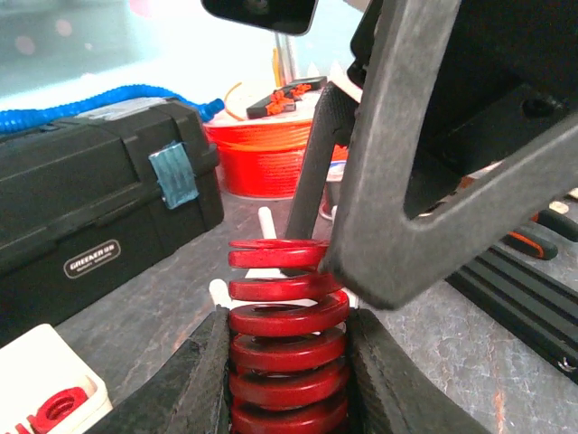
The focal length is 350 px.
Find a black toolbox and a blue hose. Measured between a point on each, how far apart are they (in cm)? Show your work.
Black toolbox: at (107, 189), depth ≈ 38.4 cm
Blue hose: at (14, 121), depth ≈ 44.4 cm
Gap across the image ≈ 17.7 cm
Depth gap = 44.4 - 38.4 = 6.0 cm
Straight-line distance = sqrt(gap across the image^2 + depth gap^2) = sqrt(17.7^2 + 6.0^2) = 18.7 cm
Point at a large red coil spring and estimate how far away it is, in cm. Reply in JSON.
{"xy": [290, 371], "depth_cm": 7.7}
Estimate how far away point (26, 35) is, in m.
0.474
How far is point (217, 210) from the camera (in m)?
0.517
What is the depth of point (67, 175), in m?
0.351
